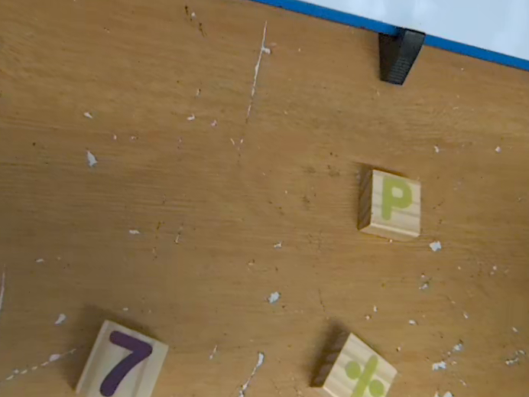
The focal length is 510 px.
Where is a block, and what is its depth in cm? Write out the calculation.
Position in the image: (123, 363)
Edges: (88, 355), (156, 382)
Size in the image = sqrt((156 - 88)^2 + (382 - 355)^2) = 73 px
True size ≈ 3.0 cm
Depth = focal length * true size / size in the image = 510 * 3.0 / 73 = 21.0 cm
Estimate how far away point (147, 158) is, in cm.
25.2
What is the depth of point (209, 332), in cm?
24.1
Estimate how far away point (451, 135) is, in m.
0.32
